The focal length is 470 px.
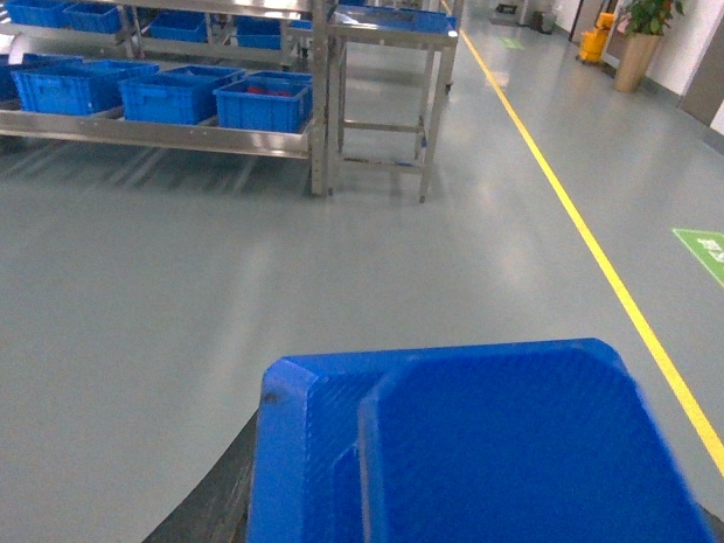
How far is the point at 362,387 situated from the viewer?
0.248 ft

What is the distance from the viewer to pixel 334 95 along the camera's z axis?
2.099 m

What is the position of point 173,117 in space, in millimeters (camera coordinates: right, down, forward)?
(-815, -668, 2075)

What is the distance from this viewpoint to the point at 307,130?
2.150 meters

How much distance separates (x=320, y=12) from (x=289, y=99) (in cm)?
35.3

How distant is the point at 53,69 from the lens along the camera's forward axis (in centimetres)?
216.3

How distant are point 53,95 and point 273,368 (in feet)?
8.100

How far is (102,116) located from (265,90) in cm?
75.0

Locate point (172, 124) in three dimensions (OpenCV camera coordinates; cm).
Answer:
(-80.6, -62.6, 203.9)

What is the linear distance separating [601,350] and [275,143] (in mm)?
2112

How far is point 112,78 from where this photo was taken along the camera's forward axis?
2.240 meters

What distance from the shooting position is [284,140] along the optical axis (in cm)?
205.0

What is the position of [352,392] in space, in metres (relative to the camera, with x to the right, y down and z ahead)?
(-0.002, 0.020, 0.076)

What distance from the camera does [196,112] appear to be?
209.4 centimetres

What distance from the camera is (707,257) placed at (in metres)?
2.152

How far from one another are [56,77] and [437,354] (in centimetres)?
247.5

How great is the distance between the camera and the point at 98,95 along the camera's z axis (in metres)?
2.131
